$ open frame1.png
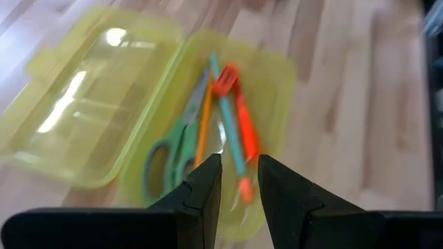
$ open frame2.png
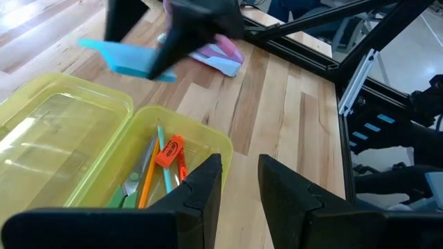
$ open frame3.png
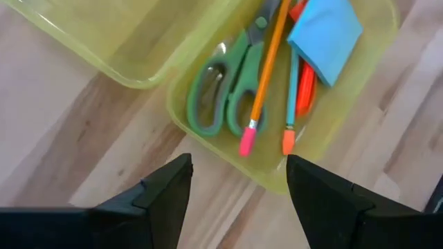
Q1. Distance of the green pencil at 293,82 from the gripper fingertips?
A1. Around 141 millimeters

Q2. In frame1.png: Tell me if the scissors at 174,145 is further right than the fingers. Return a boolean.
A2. False

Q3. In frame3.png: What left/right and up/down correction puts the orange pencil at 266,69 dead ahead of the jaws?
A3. Right 30 millimeters, then up 34 millimeters

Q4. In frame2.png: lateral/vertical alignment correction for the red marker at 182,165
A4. Left 66 millimeters, then down 98 millimeters

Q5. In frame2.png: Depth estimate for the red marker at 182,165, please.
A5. Around 303 millimeters

